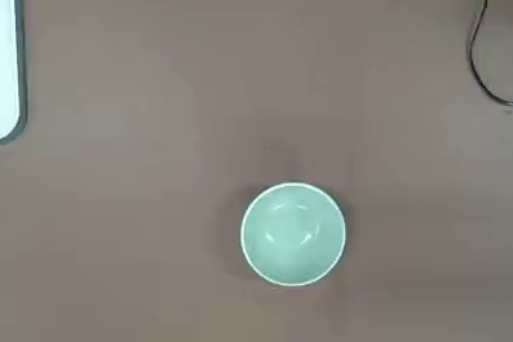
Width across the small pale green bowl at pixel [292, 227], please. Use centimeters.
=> About 12.2 centimeters across.
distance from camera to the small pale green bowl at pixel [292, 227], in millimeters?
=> Roughly 615 millimeters from the viewpoint.
